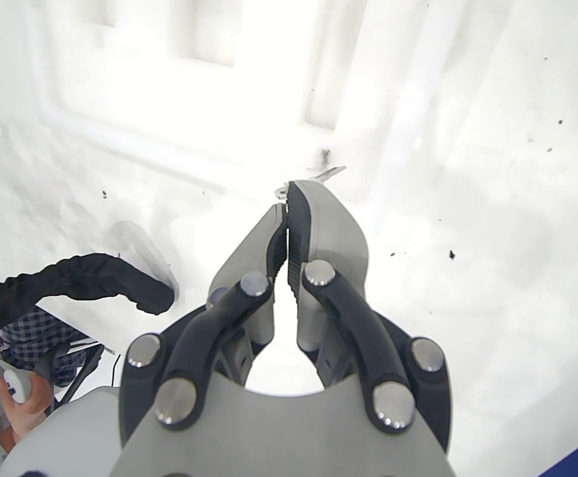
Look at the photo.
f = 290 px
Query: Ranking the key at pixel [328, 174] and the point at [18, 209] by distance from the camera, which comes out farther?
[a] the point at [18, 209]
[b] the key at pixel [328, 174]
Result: [a]
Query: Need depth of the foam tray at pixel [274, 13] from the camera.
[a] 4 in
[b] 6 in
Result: [b]
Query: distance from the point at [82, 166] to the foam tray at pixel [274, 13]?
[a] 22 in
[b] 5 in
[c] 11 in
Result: [c]
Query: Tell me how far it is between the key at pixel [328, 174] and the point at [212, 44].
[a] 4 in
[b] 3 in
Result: [a]
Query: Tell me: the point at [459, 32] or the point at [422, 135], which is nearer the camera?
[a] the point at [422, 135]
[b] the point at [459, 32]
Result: [b]
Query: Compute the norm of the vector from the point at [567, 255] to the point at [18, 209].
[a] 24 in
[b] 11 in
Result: [a]
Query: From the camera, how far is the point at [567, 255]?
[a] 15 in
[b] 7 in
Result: [b]
